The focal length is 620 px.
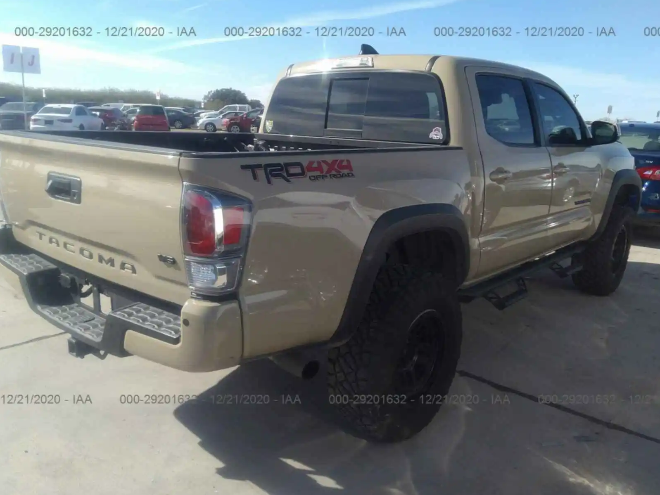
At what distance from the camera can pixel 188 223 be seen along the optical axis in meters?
2.36

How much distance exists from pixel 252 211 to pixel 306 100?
2.39 metres

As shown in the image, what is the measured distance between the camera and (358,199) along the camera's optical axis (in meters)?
2.82

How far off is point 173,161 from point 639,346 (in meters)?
4.03

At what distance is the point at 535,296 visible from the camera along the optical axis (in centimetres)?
603

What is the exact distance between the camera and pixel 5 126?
84.7 feet

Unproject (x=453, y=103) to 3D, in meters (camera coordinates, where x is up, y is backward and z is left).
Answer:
(0.87, -3.71, -0.74)

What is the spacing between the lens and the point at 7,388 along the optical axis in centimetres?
370

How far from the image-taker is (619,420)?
366cm

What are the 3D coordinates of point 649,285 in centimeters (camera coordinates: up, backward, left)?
(-40, -657, -338)

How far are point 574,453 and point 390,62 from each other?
8.54 ft

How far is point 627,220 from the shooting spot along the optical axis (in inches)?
237

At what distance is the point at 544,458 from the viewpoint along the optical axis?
324cm

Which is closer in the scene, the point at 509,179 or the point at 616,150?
the point at 509,179

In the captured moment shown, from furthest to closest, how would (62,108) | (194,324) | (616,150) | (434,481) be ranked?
1. (62,108)
2. (616,150)
3. (434,481)
4. (194,324)

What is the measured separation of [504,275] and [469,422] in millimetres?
1248

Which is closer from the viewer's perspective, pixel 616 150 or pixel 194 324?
pixel 194 324

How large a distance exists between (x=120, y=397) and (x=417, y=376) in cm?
177

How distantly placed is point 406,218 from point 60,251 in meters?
1.80

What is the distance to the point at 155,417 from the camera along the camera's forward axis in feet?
11.5

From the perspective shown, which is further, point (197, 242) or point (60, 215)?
point (60, 215)

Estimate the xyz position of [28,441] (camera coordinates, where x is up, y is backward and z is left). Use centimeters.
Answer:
(-102, -320, 158)

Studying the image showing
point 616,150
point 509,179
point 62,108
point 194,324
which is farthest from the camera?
point 62,108
